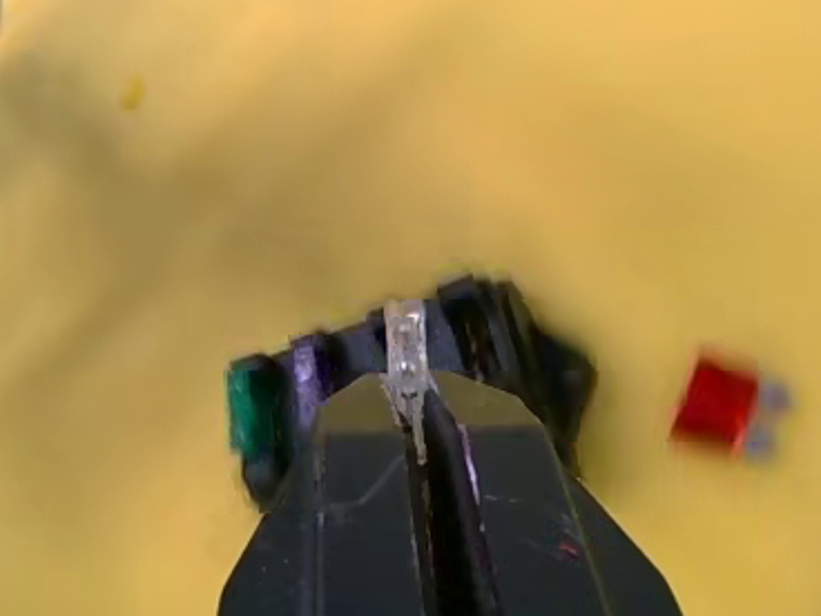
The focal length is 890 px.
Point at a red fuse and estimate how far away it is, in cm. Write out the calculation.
Position in the image: (728, 407)
Edges: (719, 447), (744, 369)
Apparent size = √((744 − 719)² + (447 − 369)²) = 82 px
Real size ≈ 1.5 cm
Depth = focal length × real size / apparent size = 890 × 1.5 / 82 = 16.3 cm
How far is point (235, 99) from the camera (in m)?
0.261
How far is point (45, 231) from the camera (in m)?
0.275
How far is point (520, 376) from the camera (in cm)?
16.4
